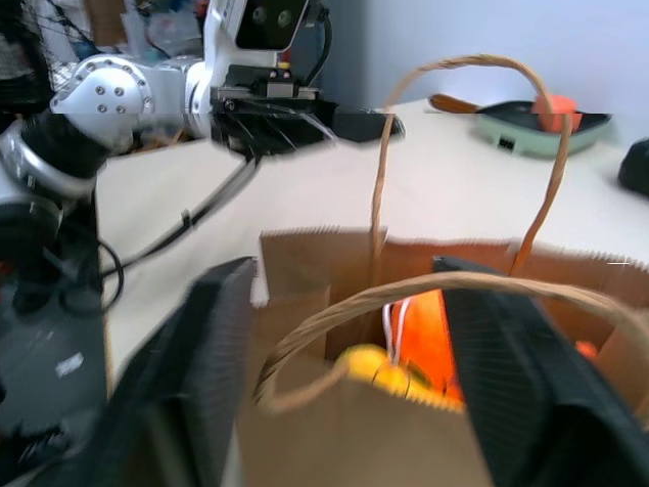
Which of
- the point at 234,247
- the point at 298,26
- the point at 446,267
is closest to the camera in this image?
the point at 446,267

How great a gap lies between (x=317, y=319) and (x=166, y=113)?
0.241 meters

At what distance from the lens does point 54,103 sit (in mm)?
286

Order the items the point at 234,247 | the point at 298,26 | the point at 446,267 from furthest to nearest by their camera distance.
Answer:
the point at 234,247
the point at 298,26
the point at 446,267

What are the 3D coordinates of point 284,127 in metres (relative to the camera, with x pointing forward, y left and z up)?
(0.251, 0.025, 0.072)

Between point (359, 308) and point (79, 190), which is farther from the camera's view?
point (79, 190)

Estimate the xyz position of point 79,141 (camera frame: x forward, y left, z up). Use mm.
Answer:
(289, 179, 74)

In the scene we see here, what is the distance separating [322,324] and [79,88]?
0.269 metres

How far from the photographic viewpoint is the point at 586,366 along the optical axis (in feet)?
0.208

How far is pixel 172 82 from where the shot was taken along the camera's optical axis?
0.282 metres

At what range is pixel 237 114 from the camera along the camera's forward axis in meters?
0.257

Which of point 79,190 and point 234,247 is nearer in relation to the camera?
point 79,190

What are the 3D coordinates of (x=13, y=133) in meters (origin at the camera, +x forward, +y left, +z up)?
(0.289, 0.228, 0.081)

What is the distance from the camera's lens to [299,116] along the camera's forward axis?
0.249 m

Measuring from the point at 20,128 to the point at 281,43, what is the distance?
8.15 inches

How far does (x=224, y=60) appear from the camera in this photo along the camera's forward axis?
24.9 cm

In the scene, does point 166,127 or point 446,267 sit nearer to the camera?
point 446,267

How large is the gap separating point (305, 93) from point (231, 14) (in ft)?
0.199

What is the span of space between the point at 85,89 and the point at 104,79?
0.61 inches

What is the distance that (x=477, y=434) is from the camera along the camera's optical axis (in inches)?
3.04

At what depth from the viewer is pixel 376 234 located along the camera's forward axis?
23.5cm

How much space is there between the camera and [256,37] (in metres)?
0.234

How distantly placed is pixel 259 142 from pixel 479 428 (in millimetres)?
222
